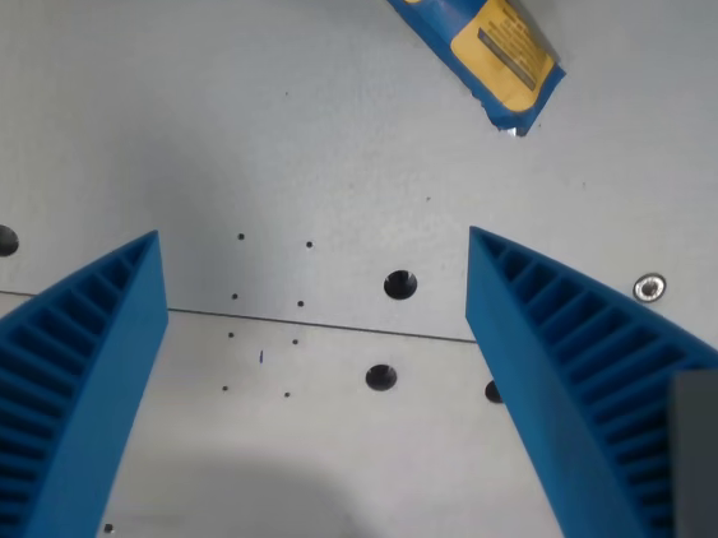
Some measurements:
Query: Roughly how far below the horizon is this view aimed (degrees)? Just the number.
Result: 63
